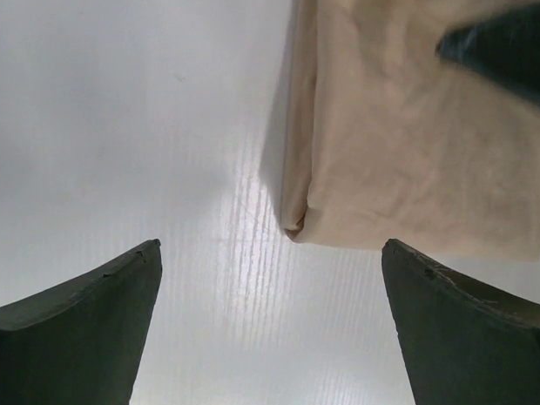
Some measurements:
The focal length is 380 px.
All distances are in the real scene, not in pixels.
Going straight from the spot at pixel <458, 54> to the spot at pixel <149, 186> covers 16.7 centimeters.
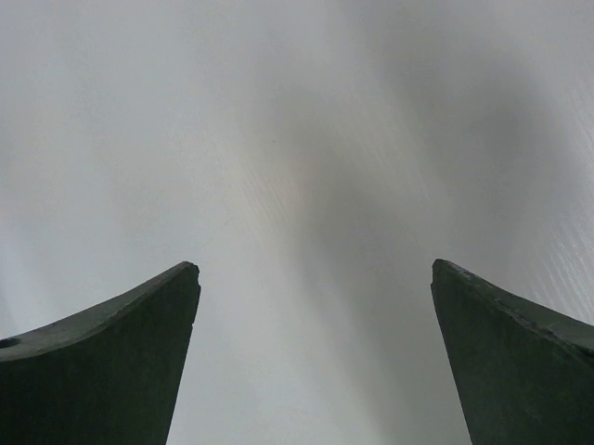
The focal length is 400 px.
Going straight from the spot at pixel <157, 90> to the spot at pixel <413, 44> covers 20.7 centimeters.
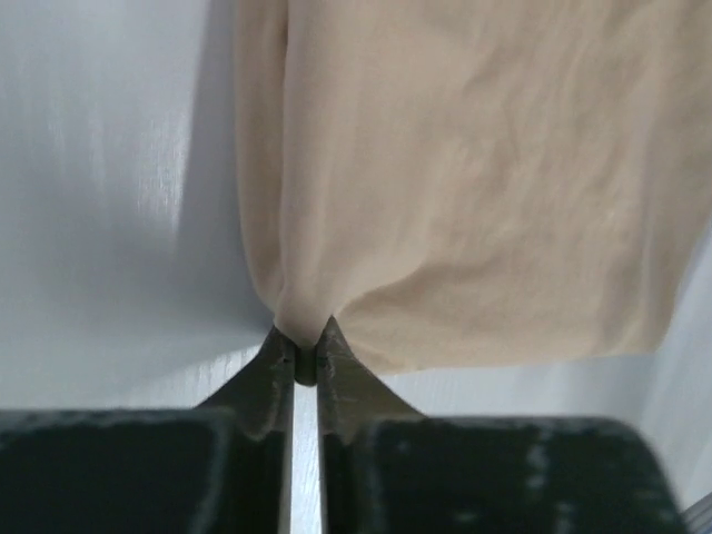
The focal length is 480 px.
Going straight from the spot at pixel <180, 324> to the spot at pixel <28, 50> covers 7.5 centimeters.
